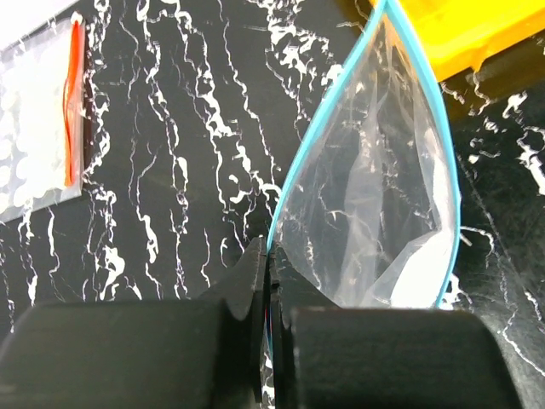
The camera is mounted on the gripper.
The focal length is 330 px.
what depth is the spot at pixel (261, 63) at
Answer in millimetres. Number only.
350
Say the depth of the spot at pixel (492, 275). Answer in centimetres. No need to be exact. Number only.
24
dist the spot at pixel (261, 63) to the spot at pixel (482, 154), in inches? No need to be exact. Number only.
9
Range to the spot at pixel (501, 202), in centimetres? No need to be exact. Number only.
25
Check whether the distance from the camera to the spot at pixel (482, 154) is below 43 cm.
yes
